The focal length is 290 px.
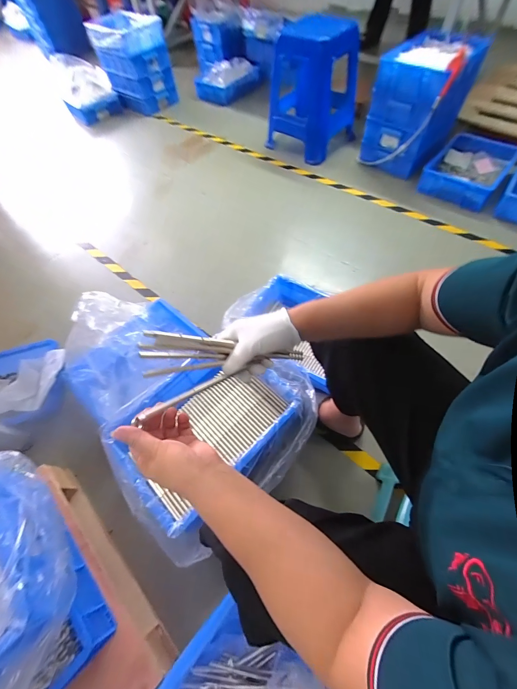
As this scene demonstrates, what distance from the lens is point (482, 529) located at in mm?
225

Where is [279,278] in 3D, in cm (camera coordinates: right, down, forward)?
(7.3, -23.6, 102.3)

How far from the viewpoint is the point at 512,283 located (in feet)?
0.888

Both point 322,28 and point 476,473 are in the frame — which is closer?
point 476,473

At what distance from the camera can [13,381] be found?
3.267ft

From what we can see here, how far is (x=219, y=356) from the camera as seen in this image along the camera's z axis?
1.319 feet

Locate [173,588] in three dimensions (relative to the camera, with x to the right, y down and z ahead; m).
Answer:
(-0.212, 0.613, 0.726)

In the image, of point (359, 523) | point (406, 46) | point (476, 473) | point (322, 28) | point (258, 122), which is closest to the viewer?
point (476, 473)

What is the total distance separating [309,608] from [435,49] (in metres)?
1.626

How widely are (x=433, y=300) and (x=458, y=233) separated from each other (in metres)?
1.121

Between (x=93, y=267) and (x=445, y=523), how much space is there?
1516 millimetres

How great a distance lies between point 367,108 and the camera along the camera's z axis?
1.494 m

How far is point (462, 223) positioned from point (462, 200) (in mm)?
98

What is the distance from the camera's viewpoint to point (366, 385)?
2.067 ft

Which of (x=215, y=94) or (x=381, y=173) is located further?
(x=215, y=94)

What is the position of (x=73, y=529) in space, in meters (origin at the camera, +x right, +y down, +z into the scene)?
(-0.443, 0.444, 0.692)

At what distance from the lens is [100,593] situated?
0.628 m

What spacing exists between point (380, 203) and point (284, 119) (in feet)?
2.476

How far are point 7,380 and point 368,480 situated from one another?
123.2cm

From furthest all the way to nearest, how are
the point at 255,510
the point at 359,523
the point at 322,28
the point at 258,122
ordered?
the point at 258,122, the point at 322,28, the point at 359,523, the point at 255,510

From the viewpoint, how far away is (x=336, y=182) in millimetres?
1459

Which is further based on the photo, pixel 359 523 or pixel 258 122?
pixel 258 122

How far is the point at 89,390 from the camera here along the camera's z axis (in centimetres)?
93.5
